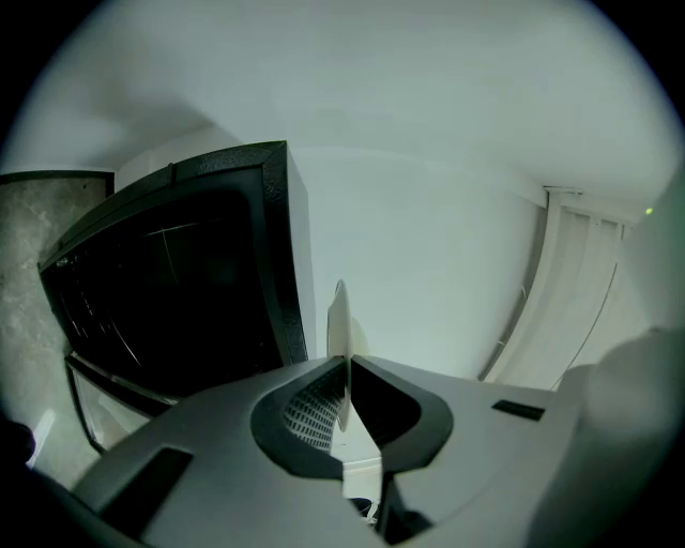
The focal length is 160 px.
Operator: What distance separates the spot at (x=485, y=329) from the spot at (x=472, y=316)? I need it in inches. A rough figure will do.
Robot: 14 in
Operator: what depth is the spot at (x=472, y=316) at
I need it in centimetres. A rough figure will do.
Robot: 98 cm
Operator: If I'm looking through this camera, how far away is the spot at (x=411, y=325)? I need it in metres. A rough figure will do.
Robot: 0.89 m
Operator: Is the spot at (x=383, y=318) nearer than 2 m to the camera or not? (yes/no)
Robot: Yes
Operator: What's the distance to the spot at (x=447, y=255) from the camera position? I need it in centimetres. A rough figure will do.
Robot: 76 cm
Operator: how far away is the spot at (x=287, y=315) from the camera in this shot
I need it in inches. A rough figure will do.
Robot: 6 in
